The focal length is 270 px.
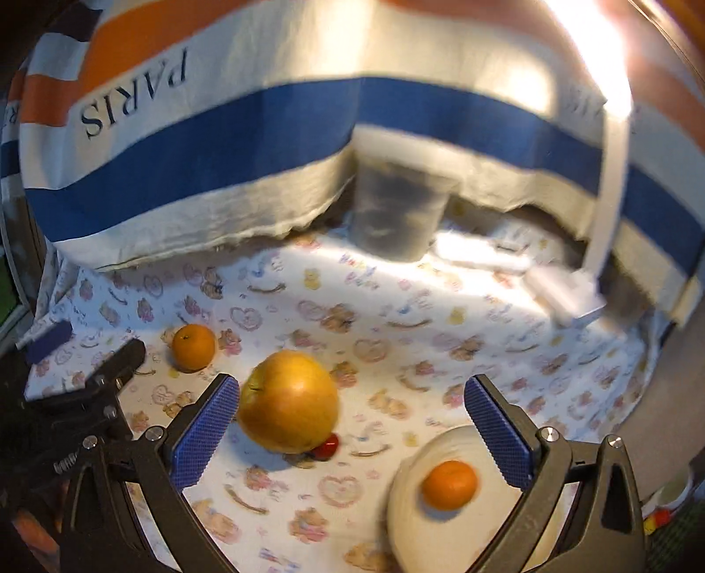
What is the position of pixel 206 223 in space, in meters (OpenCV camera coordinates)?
(-0.110, -0.056, 0.178)

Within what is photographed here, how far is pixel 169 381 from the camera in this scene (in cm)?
23.5

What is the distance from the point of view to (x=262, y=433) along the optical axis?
16.9 centimetres

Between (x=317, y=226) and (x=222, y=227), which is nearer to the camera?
(x=222, y=227)

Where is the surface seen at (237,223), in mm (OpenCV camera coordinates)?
(-86, -55, 183)

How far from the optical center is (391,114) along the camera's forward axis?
8.48 inches

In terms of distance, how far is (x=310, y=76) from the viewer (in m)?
0.130

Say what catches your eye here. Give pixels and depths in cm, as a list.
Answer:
- translucent lidded tub [399,212]: 20.9 cm
- cherry tomato [327,445]: 20.9 cm
- cream plate [423,520]: 17.2 cm
- apple [289,401]: 17.3 cm
- loose orange [193,346]: 24.4 cm

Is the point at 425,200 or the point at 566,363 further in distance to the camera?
the point at 566,363

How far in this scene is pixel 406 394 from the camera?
11.28 inches

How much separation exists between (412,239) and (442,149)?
83 millimetres

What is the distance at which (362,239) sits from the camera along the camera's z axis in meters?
0.234

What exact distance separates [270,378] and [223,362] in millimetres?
131

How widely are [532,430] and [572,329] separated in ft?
0.800

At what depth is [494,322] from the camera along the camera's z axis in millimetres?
231

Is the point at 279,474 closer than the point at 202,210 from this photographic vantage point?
No

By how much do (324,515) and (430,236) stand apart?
0.857ft

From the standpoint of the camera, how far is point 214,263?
234 millimetres
